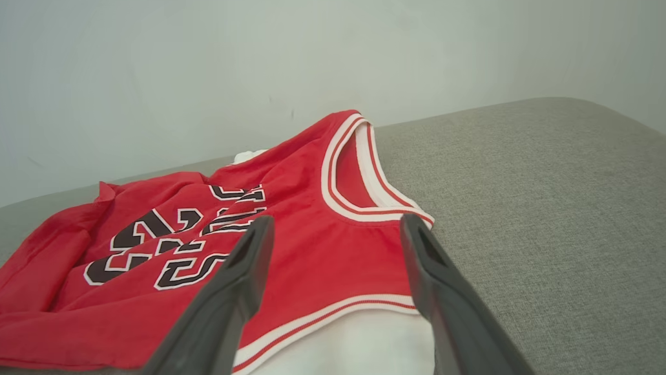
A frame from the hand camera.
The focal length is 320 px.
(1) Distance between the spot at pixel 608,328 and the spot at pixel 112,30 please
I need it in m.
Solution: ~0.723 meters
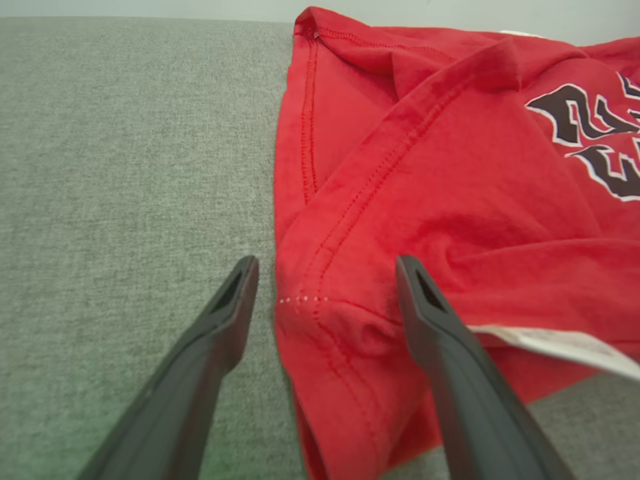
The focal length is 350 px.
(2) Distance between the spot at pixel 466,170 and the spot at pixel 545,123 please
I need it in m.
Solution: ~0.070 meters
